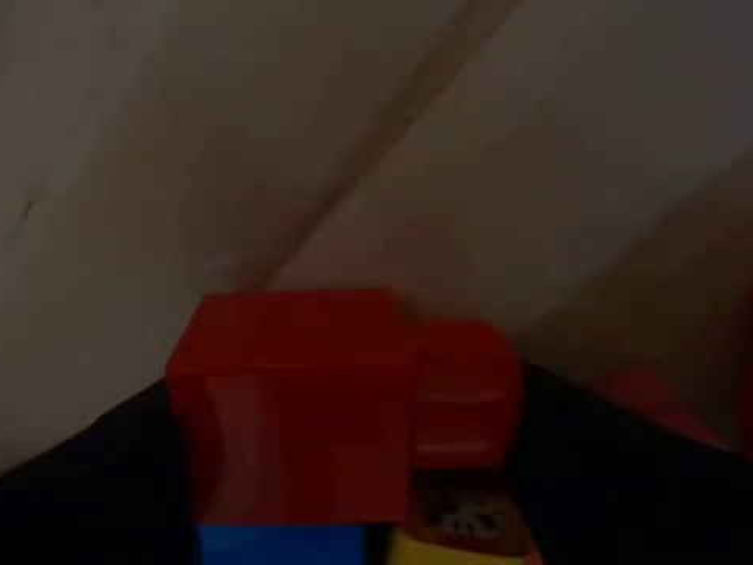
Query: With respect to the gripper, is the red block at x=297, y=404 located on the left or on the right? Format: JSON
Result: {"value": "left"}
